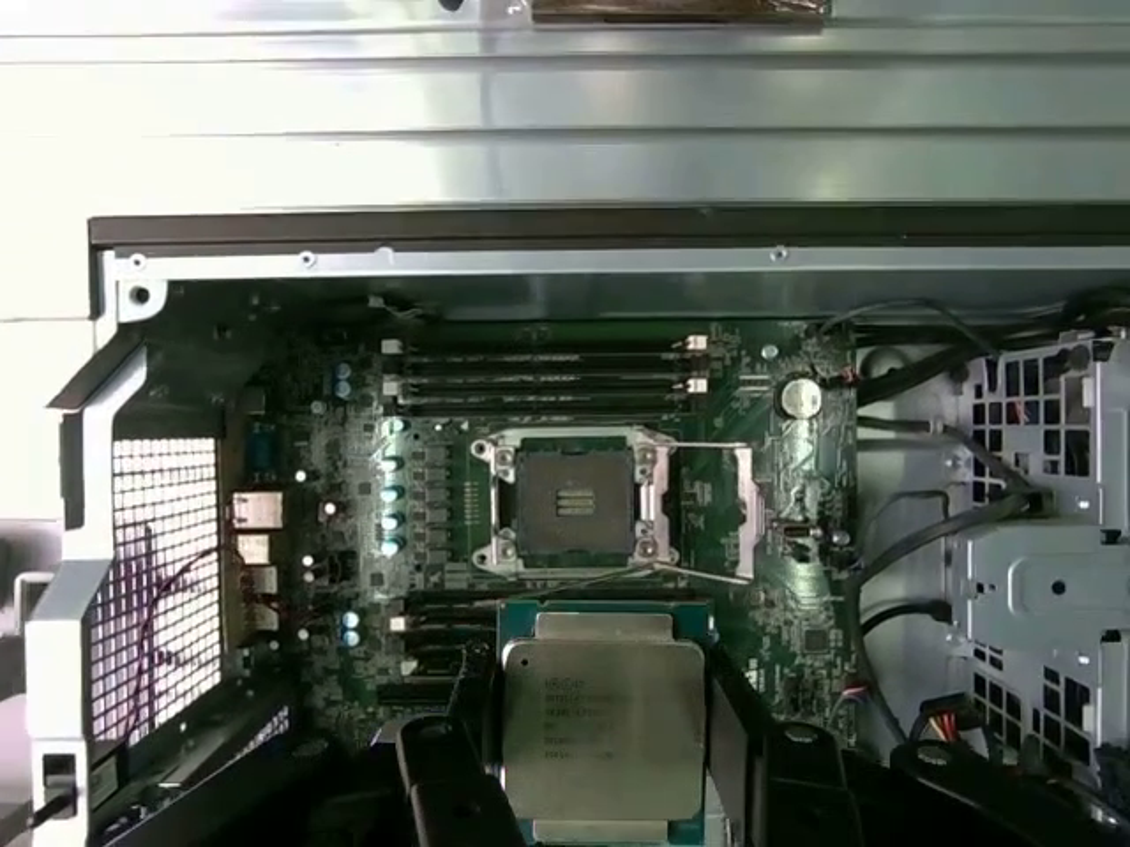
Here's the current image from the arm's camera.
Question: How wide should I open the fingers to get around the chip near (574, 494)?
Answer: About 0.06 m, judging by the image.

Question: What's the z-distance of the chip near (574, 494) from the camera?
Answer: I'd say 0.35 m.

